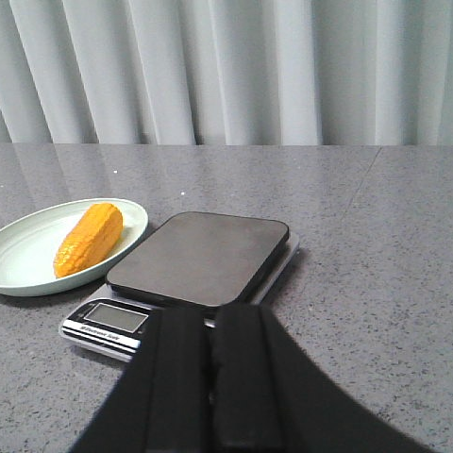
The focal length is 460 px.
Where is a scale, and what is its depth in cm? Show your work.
Pixel: (207, 261)
Edge pixels: (62, 335), (286, 225)
Apparent span = sqrt((286 - 62)^2 + (335 - 225)^2) = 250 px
True span: about 22.6 cm
Depth = focal length * true span / apparent span = 460 * 22.6 / 250 = 41.6 cm
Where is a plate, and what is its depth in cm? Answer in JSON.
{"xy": [11, 263], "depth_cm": 54.6}
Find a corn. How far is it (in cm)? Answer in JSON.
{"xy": [87, 244], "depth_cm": 49.1}
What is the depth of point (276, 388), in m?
0.08
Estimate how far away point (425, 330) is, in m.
0.35
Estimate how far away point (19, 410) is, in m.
0.34
